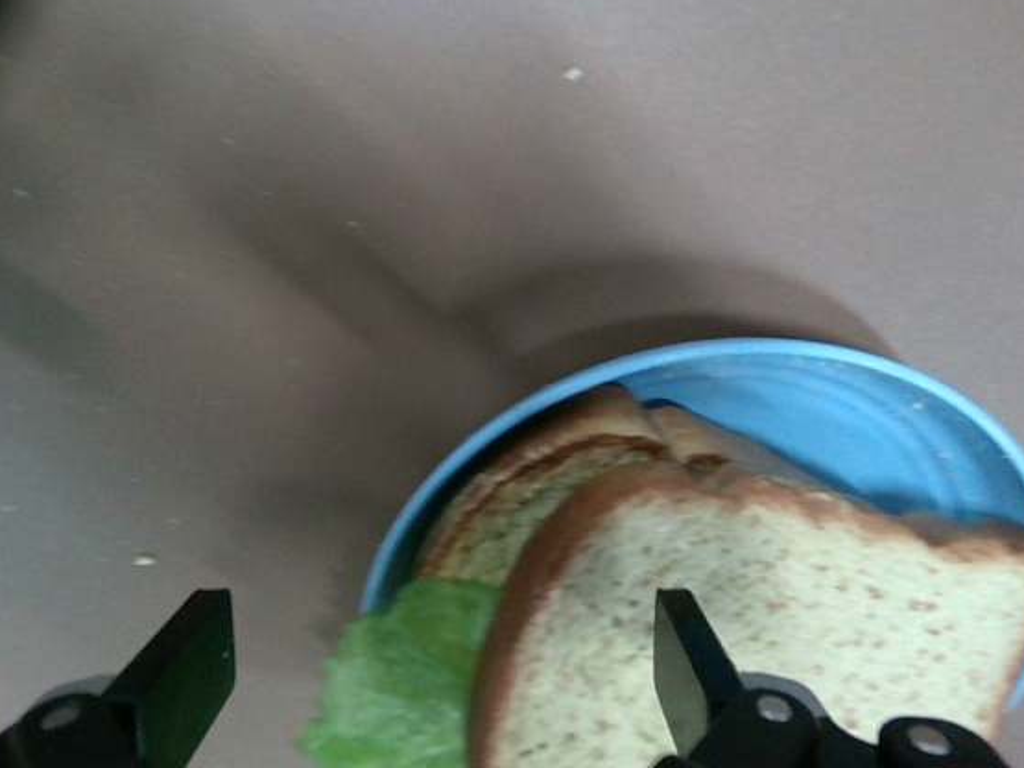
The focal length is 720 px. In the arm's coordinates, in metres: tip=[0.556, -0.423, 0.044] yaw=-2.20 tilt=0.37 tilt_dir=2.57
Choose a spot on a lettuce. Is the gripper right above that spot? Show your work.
Lettuce: at (401, 671)
Spot straight below the gripper: (448, 533)
Offset right in the image ≈ -0.013 m
Offset up in the image ≈ -0.029 m
Image right, in the arm's axes = (cos(yaw), sin(yaw)) = (cos(-2.20), sin(-2.20)) = (-0.589, -0.808)
Image up, in the arm's axes = (-sin(yaw), cos(yaw)) = (0.808, -0.589)
Move = offset right · image right + offset up · image up = -0.013 · (-0.589, -0.808) + (-0.029) · (0.808, -0.589) = (-0.016, 0.028) m
Goal = tip + move = (0.556, -0.423) + (-0.016, 0.028) = (0.540, -0.395) m
Distance to move = √((-0.016)² + 0.028²) = 0.032 m
Lined up (within 0.02 m)? 0.032 ≥ 0.02, so no
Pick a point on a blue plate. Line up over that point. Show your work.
Blue plate: at (881, 431)
Spot straight below the gripper: (448, 533)
Offset right in the image ≈ 0.125 m
Offset up in the image ≈ 0.010 m
Image right, in the arm's axes = (cos(yaw), sin(yaw)) = (cos(-2.20), sin(-2.20)) = (-0.589, -0.808)
Image up, in the arm's axes = (-sin(yaw), cos(yaw)) = (0.808, -0.589)
Move = offset right · image right + offset up · image up = 0.125 · (-0.589, -0.808) + 0.010 · (0.808, -0.589) = (-0.066, -0.107) m
Goal = tip + move = (0.556, -0.423) + (-0.066, -0.107) = (0.490, -0.530) m
Distance to move = √((-0.066)² + (-0.107)²) = 0.126 m
Lined up before the move (within 0.02 m)? 0.126 ≥ 0.02, so no
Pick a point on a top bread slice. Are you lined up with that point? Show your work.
Top bread slice: at (897, 619)
Spot straight below the gripper: (448, 533)
Offset right in the image ≈ 0.111 m
Offset up in the image ≈ -0.015 m
Image right, in the arm's axes = (cos(yaw), sin(yaw)) = (cos(-2.20), sin(-2.20)) = (-0.589, -0.808)
Image up, in the arm's axes = (-sin(yaw), cos(yaw)) = (0.808, -0.589)
Move = offset right · image right + offset up · image up = 0.111 · (-0.589, -0.808) + (-0.015) · (0.808, -0.589) = (-0.077, -0.081) m
Goal = tip + move = (0.556, -0.423) + (-0.077, -0.081) = (0.479, -0.504) m
Distance to move = √((-0.077)² + (-0.081)²) = 0.112 m
Lined up (within 0.02 m)? 0.112 ≥ 0.02, so no
